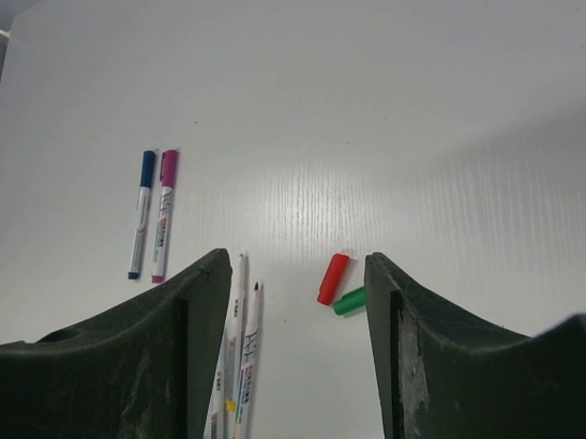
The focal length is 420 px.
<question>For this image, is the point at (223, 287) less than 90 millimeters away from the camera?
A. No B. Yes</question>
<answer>A.</answer>
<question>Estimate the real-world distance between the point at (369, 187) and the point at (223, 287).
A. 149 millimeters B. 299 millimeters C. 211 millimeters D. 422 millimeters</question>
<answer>C.</answer>
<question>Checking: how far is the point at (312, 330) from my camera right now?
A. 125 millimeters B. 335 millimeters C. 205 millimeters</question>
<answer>B.</answer>
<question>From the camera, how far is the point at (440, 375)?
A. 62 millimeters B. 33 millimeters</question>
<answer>A.</answer>
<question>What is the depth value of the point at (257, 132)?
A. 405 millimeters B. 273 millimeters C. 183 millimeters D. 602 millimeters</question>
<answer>A.</answer>
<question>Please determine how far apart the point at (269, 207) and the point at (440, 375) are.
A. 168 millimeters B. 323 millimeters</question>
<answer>B.</answer>
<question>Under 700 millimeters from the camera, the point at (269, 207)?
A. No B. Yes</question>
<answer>B.</answer>
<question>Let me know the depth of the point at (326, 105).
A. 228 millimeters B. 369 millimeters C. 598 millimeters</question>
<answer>B.</answer>
